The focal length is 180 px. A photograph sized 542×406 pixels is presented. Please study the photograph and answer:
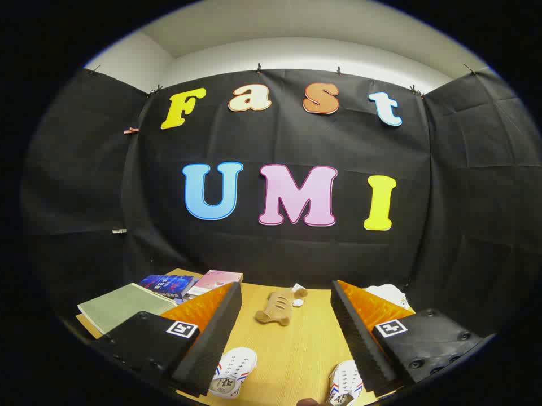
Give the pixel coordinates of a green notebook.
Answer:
(122, 307)

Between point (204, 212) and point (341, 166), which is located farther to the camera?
point (204, 212)

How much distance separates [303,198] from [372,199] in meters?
0.34

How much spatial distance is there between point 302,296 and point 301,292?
0.03 meters

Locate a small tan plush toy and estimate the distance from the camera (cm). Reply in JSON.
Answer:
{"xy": [276, 308], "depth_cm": 52.0}

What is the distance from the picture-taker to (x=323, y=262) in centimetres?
83.8

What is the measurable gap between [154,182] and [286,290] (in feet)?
3.28

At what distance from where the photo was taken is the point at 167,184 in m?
0.96

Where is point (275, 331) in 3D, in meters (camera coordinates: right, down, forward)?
(0.001, 0.468, 0.456)

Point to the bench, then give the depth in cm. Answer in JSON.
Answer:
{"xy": [290, 349], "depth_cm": 35.9}

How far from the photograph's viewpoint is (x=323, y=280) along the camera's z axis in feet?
2.75

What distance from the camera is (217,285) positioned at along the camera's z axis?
2.074 ft

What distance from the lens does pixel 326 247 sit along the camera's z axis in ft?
2.75

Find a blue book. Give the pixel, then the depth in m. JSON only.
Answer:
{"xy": [167, 284], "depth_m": 0.633}

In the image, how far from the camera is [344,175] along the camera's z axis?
82.3cm

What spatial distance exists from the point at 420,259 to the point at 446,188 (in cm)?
49.1

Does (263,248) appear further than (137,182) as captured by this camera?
No

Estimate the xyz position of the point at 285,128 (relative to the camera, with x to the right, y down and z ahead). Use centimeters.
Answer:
(6.6, -42.9, 86.3)

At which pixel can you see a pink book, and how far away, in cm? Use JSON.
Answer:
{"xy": [214, 281], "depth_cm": 66.5}

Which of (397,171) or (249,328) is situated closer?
(249,328)

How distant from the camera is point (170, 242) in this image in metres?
1.00

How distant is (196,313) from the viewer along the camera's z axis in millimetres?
87
